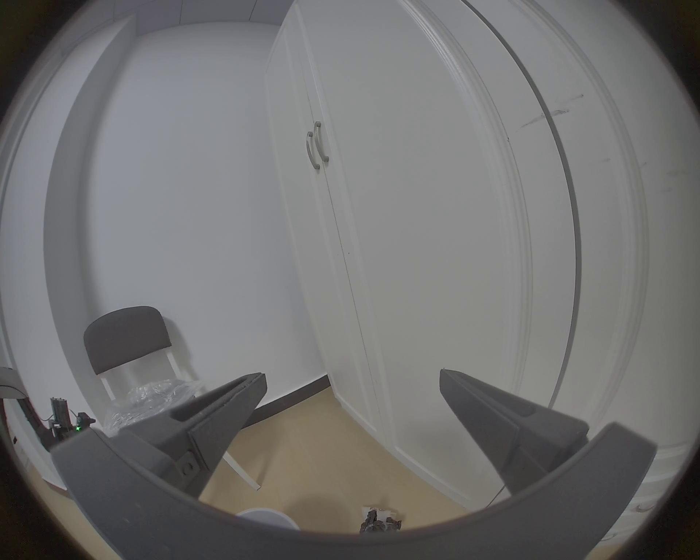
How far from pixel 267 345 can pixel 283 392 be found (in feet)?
1.004

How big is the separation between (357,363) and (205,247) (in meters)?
0.820

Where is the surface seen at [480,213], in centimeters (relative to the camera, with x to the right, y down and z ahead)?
(14.5, -7.6, 17.7)

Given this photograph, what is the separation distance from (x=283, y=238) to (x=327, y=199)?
588mm

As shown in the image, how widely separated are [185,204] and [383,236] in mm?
934

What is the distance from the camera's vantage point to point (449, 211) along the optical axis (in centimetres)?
20.8

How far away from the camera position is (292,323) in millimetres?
977

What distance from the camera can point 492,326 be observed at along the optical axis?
197 millimetres

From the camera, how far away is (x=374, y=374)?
1.545 ft

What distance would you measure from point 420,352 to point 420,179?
0.921ft

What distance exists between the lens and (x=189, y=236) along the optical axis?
68.7cm

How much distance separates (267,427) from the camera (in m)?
0.806

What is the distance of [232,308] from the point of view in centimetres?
81.0

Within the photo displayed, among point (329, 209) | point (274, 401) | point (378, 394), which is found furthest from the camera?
point (274, 401)

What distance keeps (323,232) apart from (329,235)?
0.096 ft

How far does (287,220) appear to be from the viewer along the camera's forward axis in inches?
28.02

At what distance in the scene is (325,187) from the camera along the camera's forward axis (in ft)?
1.386

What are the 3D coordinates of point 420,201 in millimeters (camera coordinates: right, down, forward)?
(97, -109, 237)

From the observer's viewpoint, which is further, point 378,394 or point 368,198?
point 378,394

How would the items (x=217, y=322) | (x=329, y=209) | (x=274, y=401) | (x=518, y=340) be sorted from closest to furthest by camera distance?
(x=518, y=340) < (x=329, y=209) < (x=217, y=322) < (x=274, y=401)

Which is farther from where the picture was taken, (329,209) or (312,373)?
(312,373)

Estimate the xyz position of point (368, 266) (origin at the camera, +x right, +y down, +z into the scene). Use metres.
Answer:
(0.038, -0.029, 0.375)

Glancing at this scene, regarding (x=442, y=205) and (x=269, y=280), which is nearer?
(x=442, y=205)
